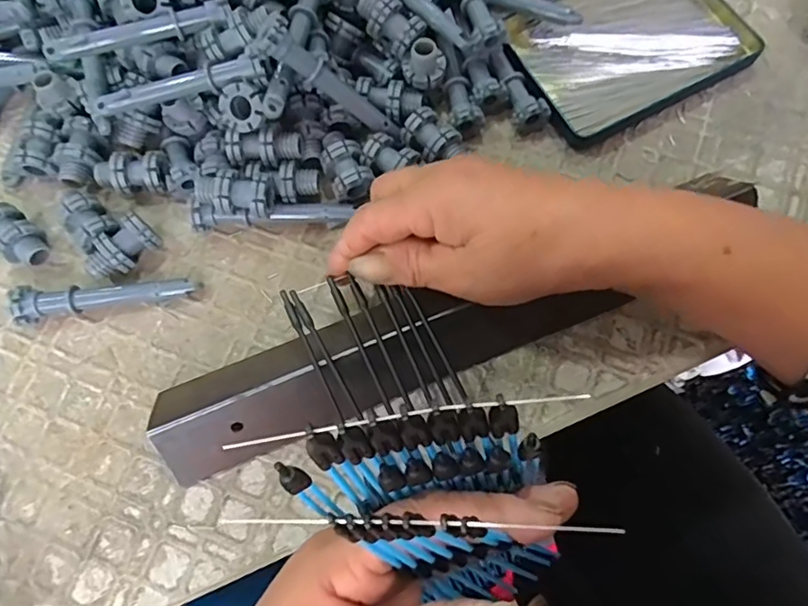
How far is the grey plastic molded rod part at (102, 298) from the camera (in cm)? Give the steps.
Edge pixels: (8, 302), (193, 293)
Real size ≈ 9.8 cm
Size in pixels = sqrt((193 - 8)^2 + (302 - 293)^2) = 185 px
Focal length ≈ 550 px
Distance from the camera = focal length * real size / size in pixels = 550 * 9.8 / 185 = 29.1 cm
